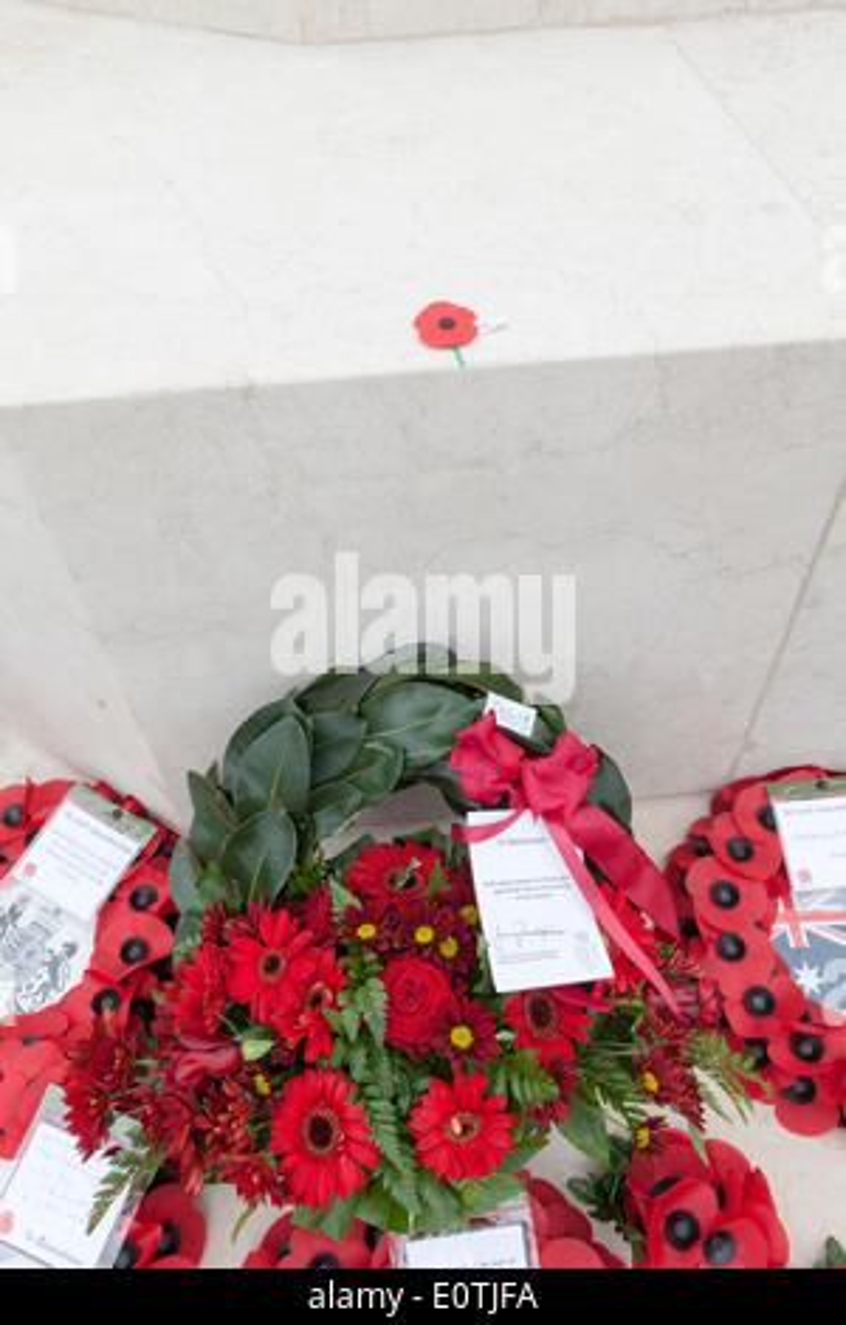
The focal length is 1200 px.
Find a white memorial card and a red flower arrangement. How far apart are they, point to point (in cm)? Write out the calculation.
White memorial card: pixel (534, 909), depth ~ 89.3 cm
Red flower arrangement: pixel (382, 979), depth ~ 82.2 cm
Offset across the image ~ 11.6 cm
Depth offset = 89.3 - 82.2 = 7.1 cm
Total distance = sqrt(offset across the image**2 + depth offset**2) = sqrt(11.6**2 + 7.1**2) = 13.6 cm
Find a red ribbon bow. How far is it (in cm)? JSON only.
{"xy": [565, 827], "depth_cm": 93.0}
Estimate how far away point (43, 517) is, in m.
0.905
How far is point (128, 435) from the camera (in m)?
0.858
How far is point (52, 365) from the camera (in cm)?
85.3
